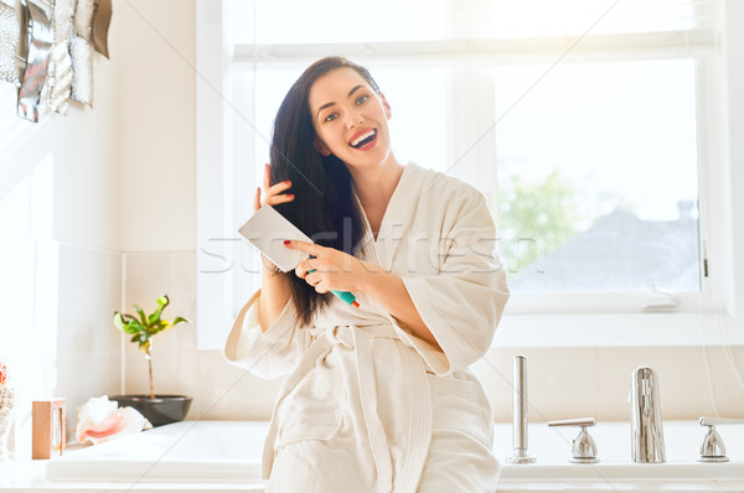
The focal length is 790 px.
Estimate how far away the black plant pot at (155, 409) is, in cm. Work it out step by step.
Opposite edges: (109, 399), (192, 399)
Physical span ≈ 21.4 cm
Span in the image = 192 - 109 = 83 px
Depth = focal length * physical span / span in the image = 790 * 21.4 / 83 = 203.7 cm
